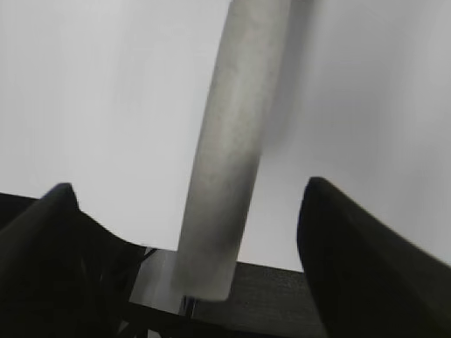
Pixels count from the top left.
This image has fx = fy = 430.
With respect to the gripper tips, the lateral displacement of the blade @ <232, 125> is 1 centimeter right.
In the gripper frame, the vertical correction needed to align with the blade @ <232, 125> is 3 centimeters up.
